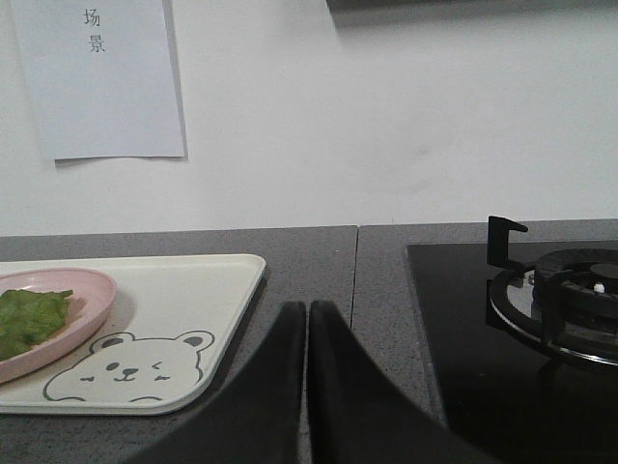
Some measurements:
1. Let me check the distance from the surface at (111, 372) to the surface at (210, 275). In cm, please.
In the real scene, the surface at (111, 372) and the surface at (210, 275) are separated by 18.7 cm, point to point.
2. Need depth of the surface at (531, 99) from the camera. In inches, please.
The camera is separated from the surface at (531, 99) by 25.1 in.
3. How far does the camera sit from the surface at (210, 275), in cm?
From where the picture was taken, the surface at (210, 275) is about 54.6 cm away.
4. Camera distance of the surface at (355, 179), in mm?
The camera sees the surface at (355, 179) at a depth of 688 mm.
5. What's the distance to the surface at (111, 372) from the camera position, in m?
Measured from the camera, the surface at (111, 372) is 0.370 m away.
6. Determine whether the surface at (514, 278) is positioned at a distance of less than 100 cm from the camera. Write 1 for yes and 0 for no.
1
